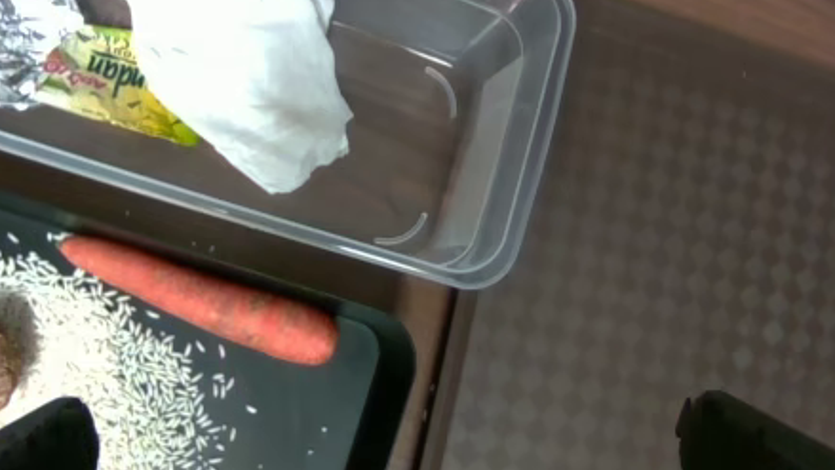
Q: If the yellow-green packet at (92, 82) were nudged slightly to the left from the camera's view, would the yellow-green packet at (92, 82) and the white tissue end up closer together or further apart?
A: further apart
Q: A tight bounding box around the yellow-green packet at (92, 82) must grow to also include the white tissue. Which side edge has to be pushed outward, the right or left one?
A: right
